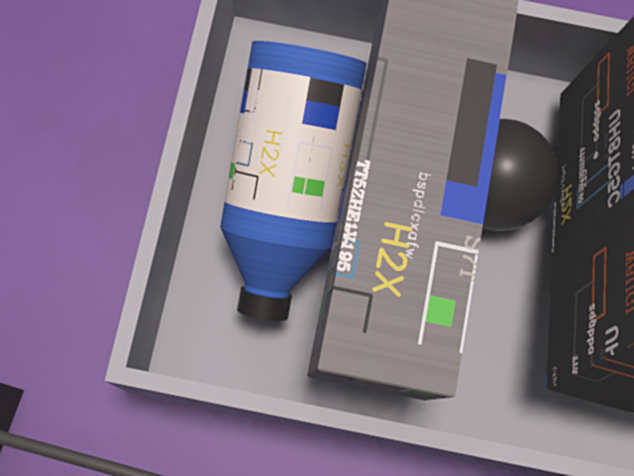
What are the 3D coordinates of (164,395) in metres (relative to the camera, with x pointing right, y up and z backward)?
(-0.081, -0.084, -0.484)

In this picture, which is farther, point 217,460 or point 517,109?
point 517,109

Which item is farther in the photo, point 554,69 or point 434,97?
point 554,69

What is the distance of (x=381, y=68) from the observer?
457 millimetres

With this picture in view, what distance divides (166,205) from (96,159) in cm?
10.4

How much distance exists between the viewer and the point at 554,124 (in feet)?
1.93

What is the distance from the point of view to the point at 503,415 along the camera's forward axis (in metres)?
0.54

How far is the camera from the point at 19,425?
0.53 m

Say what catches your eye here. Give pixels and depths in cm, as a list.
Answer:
- box (415, 198): 44.5 cm

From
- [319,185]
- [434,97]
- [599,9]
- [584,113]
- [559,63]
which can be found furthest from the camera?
[599,9]

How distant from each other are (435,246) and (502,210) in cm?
9.2

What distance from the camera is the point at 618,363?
43.1 cm

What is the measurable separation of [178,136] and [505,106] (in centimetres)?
21.9

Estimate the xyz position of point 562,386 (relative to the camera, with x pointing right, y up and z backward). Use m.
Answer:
(0.126, -0.076, -0.467)

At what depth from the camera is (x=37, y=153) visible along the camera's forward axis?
0.57 m

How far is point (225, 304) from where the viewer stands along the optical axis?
1.806 ft

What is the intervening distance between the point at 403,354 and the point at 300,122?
134mm

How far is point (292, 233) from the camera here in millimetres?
485
